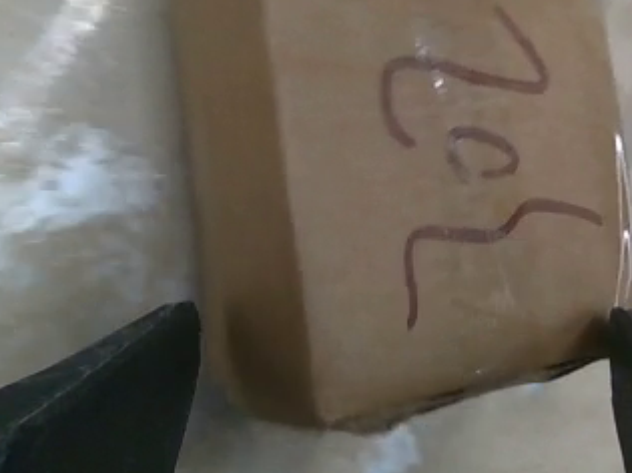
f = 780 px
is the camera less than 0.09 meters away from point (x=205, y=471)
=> no
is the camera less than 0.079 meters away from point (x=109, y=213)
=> no
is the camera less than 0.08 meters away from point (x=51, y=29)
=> no
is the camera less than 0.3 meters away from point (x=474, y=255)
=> yes
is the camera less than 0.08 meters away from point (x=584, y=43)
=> no
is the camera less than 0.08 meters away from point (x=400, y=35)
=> no
